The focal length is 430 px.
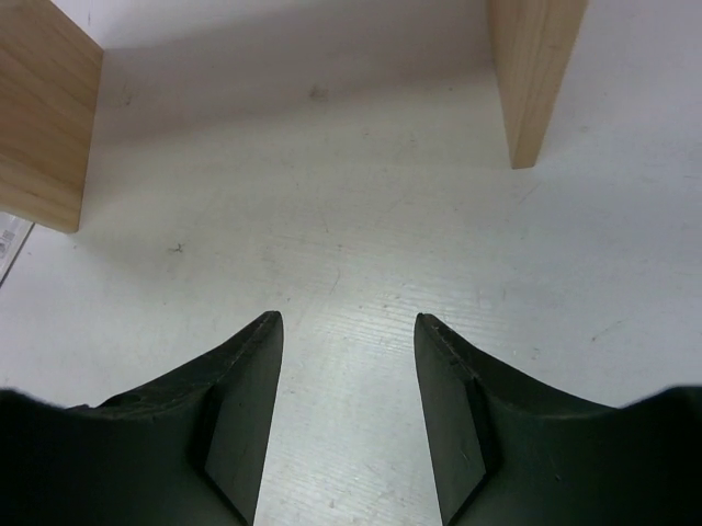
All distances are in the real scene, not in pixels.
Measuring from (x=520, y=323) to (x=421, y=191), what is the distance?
11.3 centimetres

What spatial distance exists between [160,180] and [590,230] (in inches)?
13.36

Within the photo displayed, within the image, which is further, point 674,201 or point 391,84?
point 391,84

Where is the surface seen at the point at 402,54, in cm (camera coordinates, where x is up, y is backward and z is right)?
(16.7, -34.6, 4.3)

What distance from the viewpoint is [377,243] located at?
0.310m

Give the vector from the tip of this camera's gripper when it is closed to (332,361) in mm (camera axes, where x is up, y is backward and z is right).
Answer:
(-50, -148, -8)

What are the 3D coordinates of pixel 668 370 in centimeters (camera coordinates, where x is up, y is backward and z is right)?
(-6.3, -24.6, 18.4)

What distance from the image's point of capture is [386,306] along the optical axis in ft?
0.975

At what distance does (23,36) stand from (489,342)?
1.422 ft

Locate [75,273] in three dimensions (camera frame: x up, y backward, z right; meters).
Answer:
(-0.010, -0.374, -0.239)

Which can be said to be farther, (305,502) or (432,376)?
(305,502)

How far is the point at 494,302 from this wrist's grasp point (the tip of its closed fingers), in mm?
163

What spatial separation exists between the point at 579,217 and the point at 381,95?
173 millimetres

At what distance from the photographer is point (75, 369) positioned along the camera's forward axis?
349mm

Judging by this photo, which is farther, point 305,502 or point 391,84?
point 391,84

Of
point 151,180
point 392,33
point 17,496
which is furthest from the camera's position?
point 151,180

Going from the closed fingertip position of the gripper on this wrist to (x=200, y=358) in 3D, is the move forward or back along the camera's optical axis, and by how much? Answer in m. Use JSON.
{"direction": "back", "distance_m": 0.049}

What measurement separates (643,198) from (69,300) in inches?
17.51

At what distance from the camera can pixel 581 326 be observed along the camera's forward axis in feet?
0.864

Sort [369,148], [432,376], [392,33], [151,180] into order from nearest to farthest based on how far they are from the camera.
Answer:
[432,376], [369,148], [392,33], [151,180]

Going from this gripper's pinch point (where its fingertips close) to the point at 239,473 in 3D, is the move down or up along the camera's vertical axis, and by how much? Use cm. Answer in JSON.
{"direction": "down", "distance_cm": 2.8}

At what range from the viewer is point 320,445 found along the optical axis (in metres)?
0.285

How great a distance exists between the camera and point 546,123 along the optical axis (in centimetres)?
24.4

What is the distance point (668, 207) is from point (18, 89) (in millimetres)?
480

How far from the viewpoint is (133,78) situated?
0.416m

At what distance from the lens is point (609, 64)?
0.301 m

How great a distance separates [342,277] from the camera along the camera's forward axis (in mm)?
310
